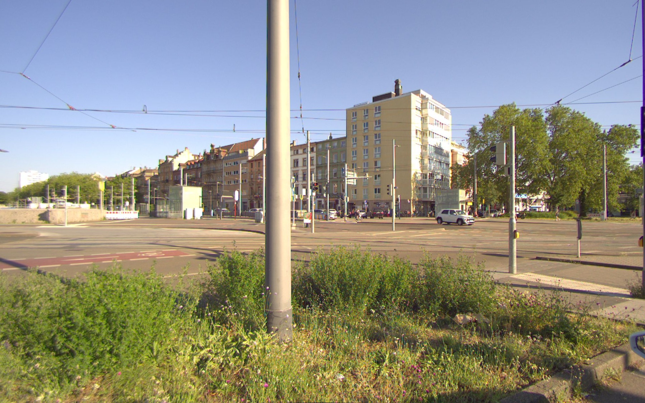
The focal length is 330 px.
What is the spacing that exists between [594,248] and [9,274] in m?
17.7

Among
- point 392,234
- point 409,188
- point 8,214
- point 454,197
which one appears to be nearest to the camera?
point 392,234

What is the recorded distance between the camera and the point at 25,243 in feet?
43.8

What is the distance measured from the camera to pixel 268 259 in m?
9.64

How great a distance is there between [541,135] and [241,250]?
62589 mm

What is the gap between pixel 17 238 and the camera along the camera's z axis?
15.3m

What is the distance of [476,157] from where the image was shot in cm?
6178

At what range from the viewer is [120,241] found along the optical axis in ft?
46.0

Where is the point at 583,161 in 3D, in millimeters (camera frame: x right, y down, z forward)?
(43443, -6829, 55713)

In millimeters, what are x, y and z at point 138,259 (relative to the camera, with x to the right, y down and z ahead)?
(-5337, 1524, 9453)

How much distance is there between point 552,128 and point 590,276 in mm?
67477

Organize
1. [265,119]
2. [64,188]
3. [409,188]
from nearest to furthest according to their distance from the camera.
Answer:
1. [265,119]
2. [64,188]
3. [409,188]

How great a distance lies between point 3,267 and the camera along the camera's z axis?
8034mm

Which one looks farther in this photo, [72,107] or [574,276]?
[72,107]

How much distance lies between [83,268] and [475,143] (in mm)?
67049

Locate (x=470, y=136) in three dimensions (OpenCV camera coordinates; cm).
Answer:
(2860, -1278, 6513)

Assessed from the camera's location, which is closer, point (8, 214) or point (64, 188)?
point (64, 188)

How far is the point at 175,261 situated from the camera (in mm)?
9050

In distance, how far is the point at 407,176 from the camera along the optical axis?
63.2m

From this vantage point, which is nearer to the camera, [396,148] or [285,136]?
[285,136]

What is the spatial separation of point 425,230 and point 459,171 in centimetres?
4547

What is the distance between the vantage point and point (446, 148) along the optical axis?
73.3m

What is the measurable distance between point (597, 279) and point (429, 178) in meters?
62.1
